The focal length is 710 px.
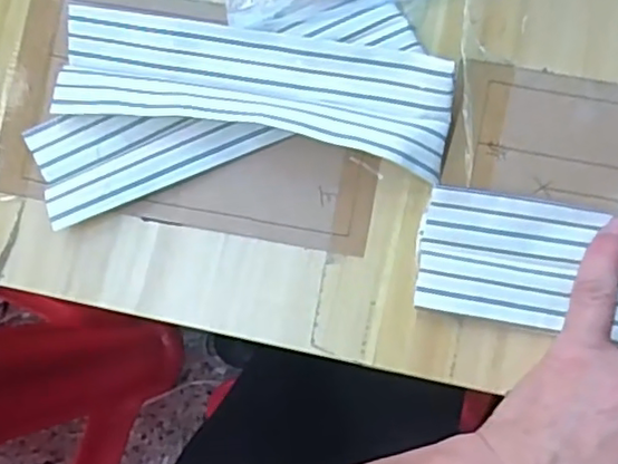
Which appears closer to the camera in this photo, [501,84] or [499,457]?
[499,457]

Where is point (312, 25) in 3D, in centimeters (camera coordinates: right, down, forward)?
(0.2, -8.9, 30.7)

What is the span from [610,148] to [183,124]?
0.183 m

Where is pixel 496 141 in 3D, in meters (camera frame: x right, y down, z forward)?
(0.081, -0.039, 0.306)

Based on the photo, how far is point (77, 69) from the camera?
0.311 m

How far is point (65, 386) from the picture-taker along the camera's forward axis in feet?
2.565

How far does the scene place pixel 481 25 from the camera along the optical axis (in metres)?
0.313

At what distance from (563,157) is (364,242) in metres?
0.093

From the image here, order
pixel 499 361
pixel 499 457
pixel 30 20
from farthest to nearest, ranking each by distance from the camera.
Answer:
pixel 30 20, pixel 499 361, pixel 499 457

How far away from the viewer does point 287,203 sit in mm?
308

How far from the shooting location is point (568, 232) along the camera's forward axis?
295 millimetres

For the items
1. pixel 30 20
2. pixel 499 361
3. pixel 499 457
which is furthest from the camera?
pixel 30 20

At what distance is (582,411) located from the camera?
0.258m

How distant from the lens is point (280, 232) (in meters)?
0.308

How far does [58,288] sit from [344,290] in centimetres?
12.6

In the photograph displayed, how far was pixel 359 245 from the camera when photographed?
30.4 centimetres

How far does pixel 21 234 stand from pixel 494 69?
0.728 feet

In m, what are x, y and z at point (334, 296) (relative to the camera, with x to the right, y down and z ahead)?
(0.011, 0.028, 0.303)

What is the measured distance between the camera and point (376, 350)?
0.980 feet

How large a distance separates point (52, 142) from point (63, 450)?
2.784 ft

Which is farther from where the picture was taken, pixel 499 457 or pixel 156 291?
pixel 156 291

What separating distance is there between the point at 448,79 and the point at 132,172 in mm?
139
